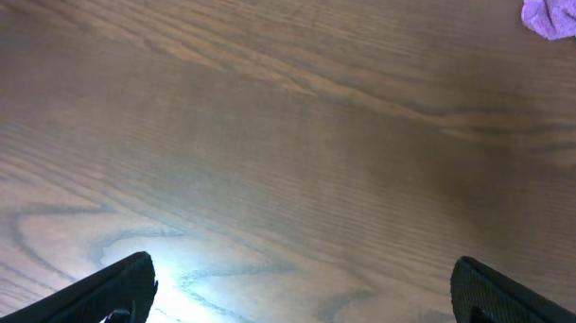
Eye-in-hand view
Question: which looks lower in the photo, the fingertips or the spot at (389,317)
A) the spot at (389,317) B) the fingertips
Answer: A

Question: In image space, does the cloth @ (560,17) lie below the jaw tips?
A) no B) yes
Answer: A

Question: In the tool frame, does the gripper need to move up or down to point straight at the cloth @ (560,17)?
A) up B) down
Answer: A

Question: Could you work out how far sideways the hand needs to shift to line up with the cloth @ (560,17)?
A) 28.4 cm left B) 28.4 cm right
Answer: B

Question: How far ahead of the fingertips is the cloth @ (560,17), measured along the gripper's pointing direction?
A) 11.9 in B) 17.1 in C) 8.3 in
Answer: A

